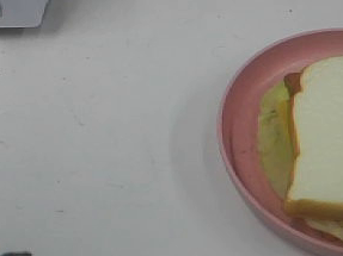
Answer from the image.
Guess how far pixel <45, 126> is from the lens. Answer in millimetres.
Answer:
approx. 473mm
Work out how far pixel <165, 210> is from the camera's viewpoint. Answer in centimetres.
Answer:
approx. 41.5cm
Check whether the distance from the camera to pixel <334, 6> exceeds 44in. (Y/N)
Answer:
N
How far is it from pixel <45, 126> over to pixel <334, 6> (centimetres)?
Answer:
approx. 28.7cm
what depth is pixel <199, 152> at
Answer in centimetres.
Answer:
approx. 44.8cm
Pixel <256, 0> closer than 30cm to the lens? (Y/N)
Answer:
N
